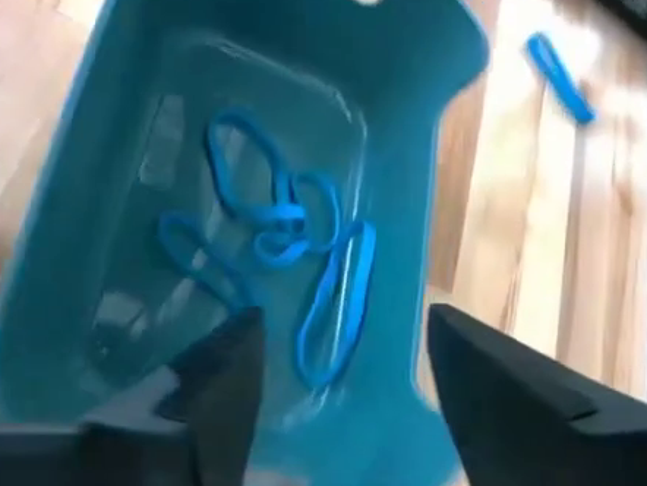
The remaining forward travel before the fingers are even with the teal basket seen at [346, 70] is 17 centimetres.
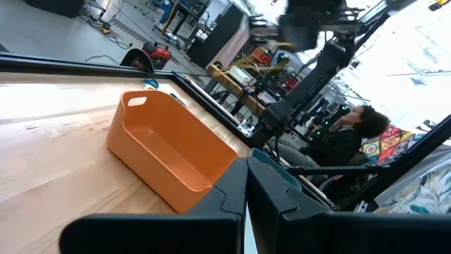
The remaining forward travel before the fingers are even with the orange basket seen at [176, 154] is 29 centimetres.
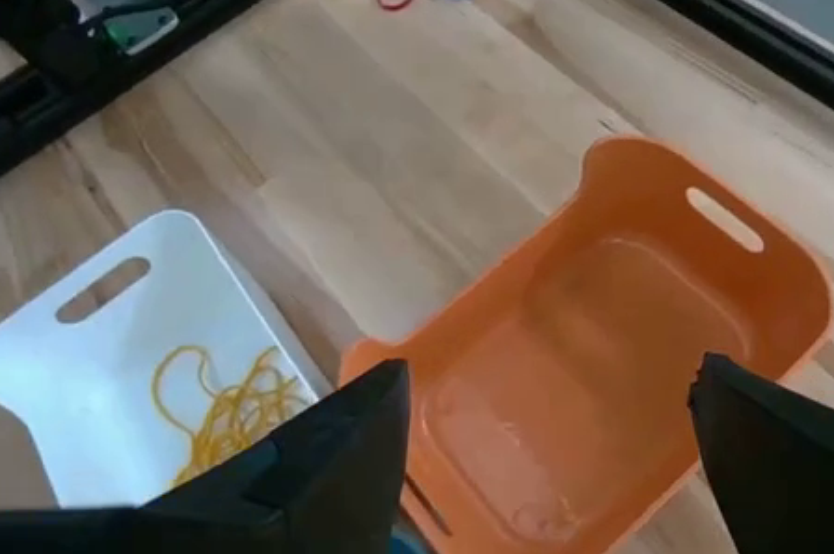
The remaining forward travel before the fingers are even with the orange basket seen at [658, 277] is 24 centimetres.
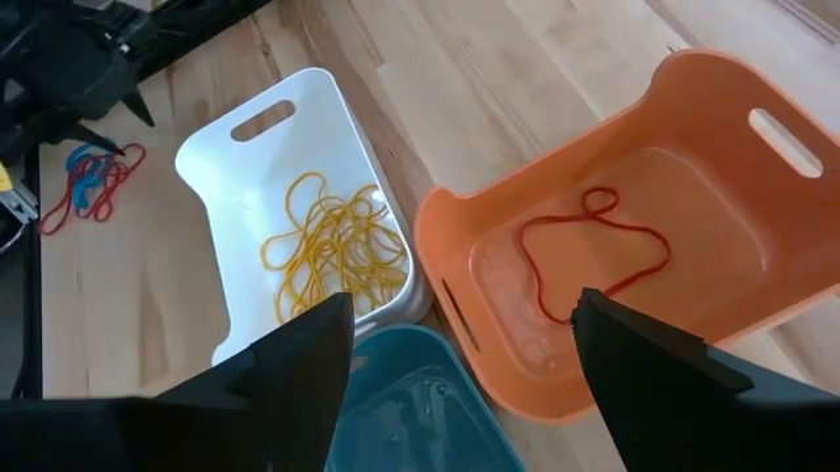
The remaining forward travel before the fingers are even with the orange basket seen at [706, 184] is 18 centimetres.
